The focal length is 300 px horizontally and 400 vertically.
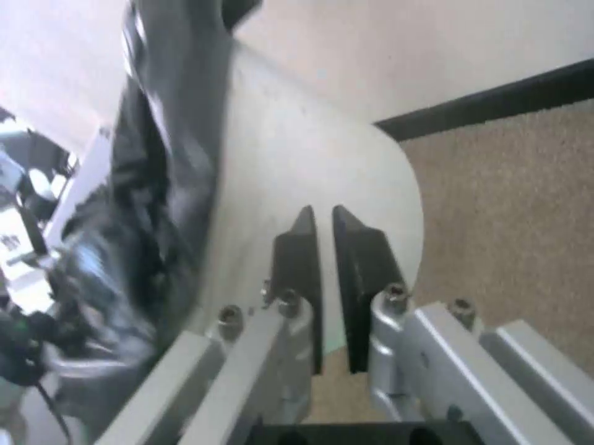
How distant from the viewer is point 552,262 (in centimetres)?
42.2

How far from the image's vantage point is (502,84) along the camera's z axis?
1.708ft

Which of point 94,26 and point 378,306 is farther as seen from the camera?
point 94,26

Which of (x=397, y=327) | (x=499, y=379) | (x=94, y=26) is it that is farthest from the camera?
(x=94, y=26)

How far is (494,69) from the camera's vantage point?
50.5 cm

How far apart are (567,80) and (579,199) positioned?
0.489 feet

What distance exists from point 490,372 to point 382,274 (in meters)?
0.042

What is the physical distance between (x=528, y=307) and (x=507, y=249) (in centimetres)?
7.3

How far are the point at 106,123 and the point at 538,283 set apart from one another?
42.44 inches

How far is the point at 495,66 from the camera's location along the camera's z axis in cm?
50.1

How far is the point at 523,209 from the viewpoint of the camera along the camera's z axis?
468 mm

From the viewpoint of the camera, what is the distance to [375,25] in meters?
0.522

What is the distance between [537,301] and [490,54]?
11.78 inches

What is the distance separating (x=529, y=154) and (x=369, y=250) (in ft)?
1.736

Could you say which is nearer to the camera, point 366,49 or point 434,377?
point 434,377

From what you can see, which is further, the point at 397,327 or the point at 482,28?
the point at 482,28

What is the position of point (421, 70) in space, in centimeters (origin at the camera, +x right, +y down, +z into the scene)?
(23.1, -21.0, 55.6)

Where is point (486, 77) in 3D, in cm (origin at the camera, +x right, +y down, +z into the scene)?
(33.1, -18.9, 52.1)

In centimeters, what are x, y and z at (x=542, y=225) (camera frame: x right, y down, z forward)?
(36.6, 0.5, 44.4)

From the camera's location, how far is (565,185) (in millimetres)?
442

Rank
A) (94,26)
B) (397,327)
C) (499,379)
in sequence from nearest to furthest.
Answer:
(499,379) → (397,327) → (94,26)

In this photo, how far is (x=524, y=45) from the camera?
1.514 feet

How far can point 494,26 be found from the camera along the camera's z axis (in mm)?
457
